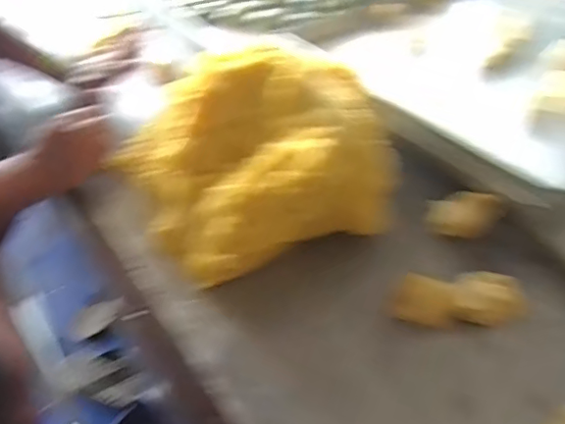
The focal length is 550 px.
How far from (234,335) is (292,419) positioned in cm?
10.6

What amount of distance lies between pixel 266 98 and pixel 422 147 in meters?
0.21

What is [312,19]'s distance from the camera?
0.97 metres

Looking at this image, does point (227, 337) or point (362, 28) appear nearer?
point (227, 337)

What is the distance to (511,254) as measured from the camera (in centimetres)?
65.1

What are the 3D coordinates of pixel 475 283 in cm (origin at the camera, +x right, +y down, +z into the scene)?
(20.1, 7.5, 59.2)

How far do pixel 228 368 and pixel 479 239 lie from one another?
1.095 feet

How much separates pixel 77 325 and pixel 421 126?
98.1cm

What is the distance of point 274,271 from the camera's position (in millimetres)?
629

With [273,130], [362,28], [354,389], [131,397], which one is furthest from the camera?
[131,397]

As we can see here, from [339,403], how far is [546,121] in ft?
1.50

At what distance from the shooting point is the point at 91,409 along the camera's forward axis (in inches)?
45.46

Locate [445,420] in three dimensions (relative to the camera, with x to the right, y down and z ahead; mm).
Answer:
(148, 191, 516)

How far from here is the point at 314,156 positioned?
20.47 inches

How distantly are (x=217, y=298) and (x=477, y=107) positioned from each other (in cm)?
44.3

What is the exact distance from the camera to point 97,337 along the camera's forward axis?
49.41 inches

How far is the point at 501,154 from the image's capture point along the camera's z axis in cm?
68.5

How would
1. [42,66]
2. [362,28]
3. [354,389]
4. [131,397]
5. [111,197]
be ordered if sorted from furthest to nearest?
[131,397]
[362,28]
[42,66]
[111,197]
[354,389]

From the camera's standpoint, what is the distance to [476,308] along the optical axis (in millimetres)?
582

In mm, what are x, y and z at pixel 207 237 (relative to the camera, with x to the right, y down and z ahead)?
(-80, 26, 574)

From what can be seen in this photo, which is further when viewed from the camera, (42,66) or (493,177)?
(42,66)

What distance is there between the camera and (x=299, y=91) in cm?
57.9

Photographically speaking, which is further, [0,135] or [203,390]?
[0,135]
